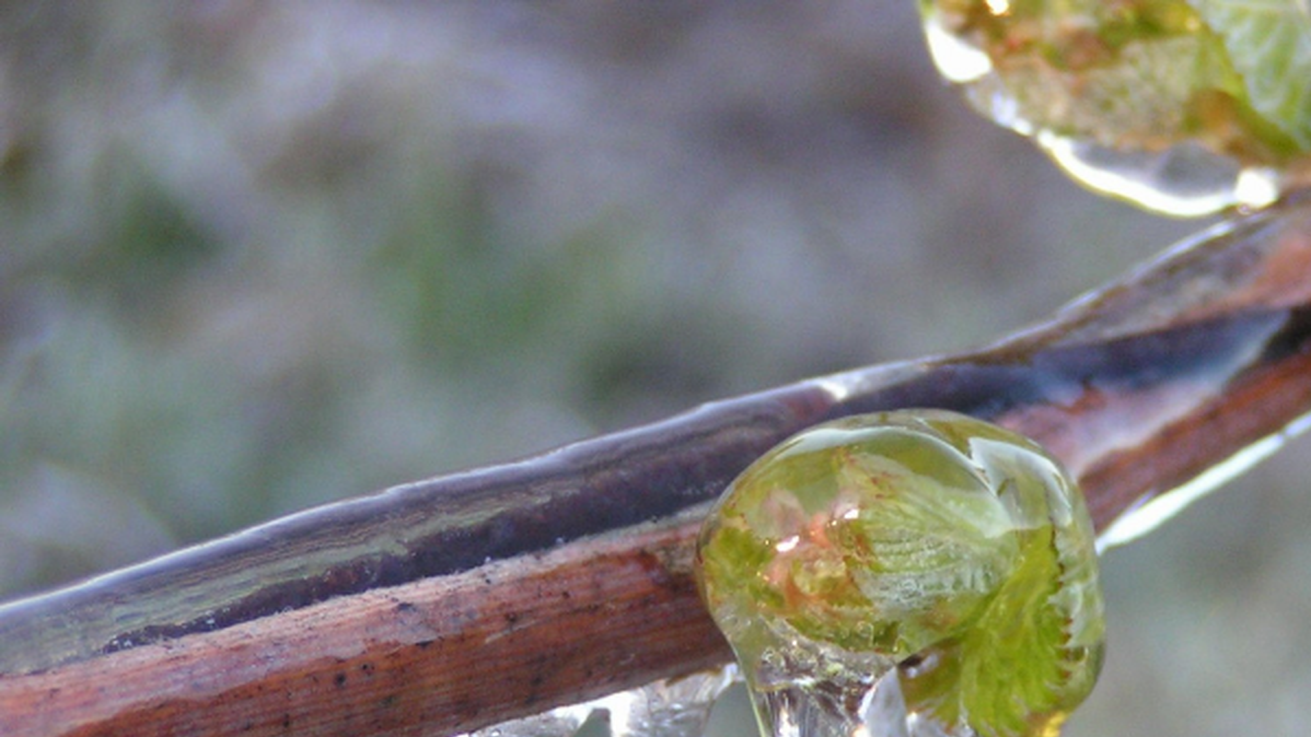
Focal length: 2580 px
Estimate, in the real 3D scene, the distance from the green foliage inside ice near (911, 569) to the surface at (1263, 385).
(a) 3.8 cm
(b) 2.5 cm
(b)
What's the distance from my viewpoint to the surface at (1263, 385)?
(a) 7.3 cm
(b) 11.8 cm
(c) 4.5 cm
(b)
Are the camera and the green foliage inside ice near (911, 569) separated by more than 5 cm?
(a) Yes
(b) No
(a)
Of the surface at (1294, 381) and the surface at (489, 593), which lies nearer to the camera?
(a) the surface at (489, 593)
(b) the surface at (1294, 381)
(a)
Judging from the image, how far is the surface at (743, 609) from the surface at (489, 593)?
1.0 cm
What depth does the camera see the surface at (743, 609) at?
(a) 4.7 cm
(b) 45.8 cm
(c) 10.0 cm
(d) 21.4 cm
(c)
